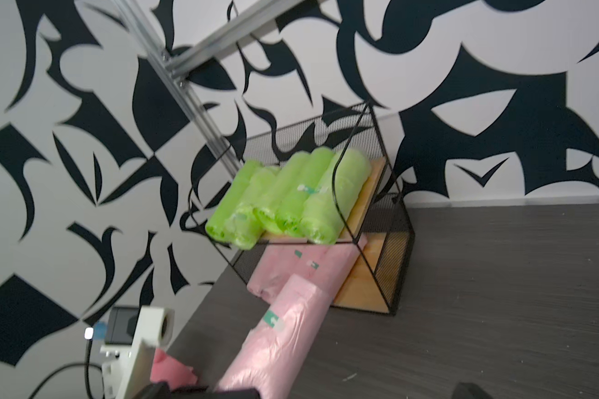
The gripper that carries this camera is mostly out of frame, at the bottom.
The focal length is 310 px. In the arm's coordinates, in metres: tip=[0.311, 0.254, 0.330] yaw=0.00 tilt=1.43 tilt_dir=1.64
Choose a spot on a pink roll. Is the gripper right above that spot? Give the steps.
Pink roll: pixel (266, 365)
Spot straight below the gripper: below the image
Error right in the image ~ -0.106 m
Error up in the image ~ 0.099 m
Image right, in the arm's axes = (cos(yaw), sin(yaw)) = (cos(0.00), sin(0.00)) = (1.000, 0.000)
Image up, in the arm's axes = (-sin(yaw), cos(yaw)) = (0.000, 1.000)
Move = error right * image right + error up * image up = -0.106 * (1.000, 0.000) + 0.099 * (0.000, 1.000) = (-0.106, 0.099) m
Goal = tip + move = (0.311, 0.254) + (-0.106, 0.099) = (0.205, 0.353) m
Length of the move = sqrt((-0.106)**2 + 0.099**2) = 0.145 m
Lined up (within 0.02 m)? 0.145 >= 0.02, so no
